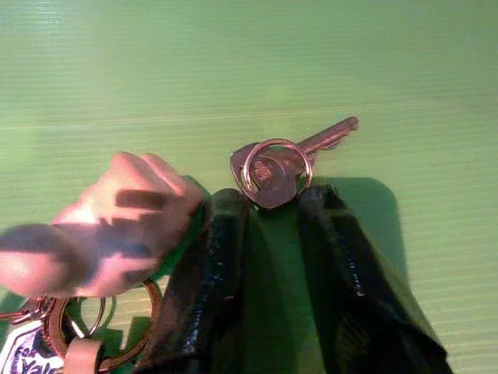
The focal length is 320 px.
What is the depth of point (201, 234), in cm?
7.7
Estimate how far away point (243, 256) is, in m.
0.069
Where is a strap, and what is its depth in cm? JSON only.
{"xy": [78, 351], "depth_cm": 8.3}
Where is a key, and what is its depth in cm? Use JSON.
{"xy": [272, 167], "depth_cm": 10.3}
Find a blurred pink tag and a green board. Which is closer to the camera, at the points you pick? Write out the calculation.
Blurred pink tag: at (109, 227), depth ≈ 8.0 cm
Green board: at (233, 62), depth ≈ 13.0 cm
Depths: 8.0 < 13.0
Closer to the camera: blurred pink tag
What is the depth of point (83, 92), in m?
0.122
